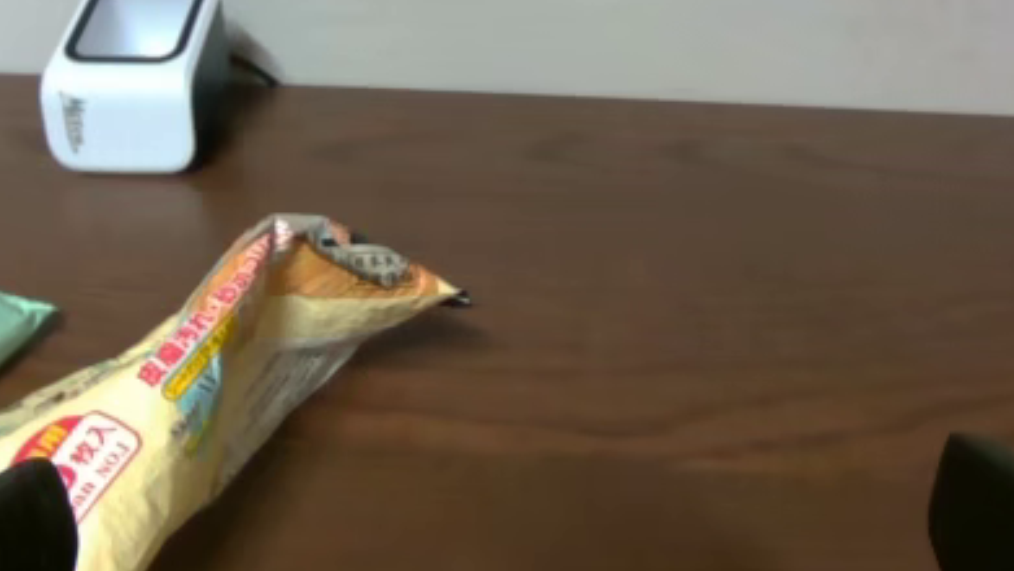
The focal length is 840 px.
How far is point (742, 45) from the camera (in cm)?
58.4
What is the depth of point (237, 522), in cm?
29.0
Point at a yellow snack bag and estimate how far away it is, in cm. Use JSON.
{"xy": [149, 426], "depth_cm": 23.5}
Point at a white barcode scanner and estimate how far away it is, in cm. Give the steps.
Position in the image: (138, 66)
Edges: (45, 75), (224, 75)
Apparent span = 224 − 45 = 179 px
Physical span ≈ 10.1 cm
Depth = focal length × physical span / apparent span = 840 × 10.1 / 179 = 47.4 cm
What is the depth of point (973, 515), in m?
0.087
